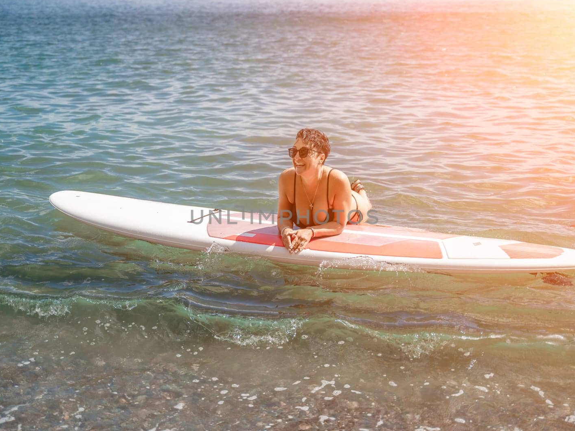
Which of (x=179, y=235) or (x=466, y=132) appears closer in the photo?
(x=179, y=235)

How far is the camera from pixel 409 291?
4676 millimetres

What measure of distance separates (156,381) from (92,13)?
32.4 meters

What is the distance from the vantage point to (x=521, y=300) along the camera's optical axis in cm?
451

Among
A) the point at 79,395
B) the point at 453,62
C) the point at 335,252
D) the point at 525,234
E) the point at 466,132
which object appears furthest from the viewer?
the point at 453,62

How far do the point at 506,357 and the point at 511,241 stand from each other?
5.14ft

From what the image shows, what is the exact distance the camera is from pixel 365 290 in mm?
4689

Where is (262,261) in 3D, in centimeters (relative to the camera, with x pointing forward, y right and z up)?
(510, -22, -41)

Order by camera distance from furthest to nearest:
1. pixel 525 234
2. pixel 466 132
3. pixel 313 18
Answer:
1. pixel 313 18
2. pixel 466 132
3. pixel 525 234

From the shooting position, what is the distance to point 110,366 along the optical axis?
3678mm

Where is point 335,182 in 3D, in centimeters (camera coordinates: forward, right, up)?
(471, 39, 27)

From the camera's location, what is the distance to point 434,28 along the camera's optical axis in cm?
2587

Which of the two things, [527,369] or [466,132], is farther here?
[466,132]

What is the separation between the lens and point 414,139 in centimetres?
906

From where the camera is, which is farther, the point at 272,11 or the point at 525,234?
the point at 272,11

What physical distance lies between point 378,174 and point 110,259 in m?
3.79

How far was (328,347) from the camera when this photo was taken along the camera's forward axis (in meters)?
3.90

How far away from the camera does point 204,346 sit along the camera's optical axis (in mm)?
3901

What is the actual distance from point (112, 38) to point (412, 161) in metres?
16.6

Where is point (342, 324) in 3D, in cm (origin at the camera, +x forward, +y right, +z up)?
(412, 39, -78)

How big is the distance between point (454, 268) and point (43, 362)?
3.17 meters

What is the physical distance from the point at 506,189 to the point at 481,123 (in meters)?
3.19

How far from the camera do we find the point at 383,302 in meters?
4.50
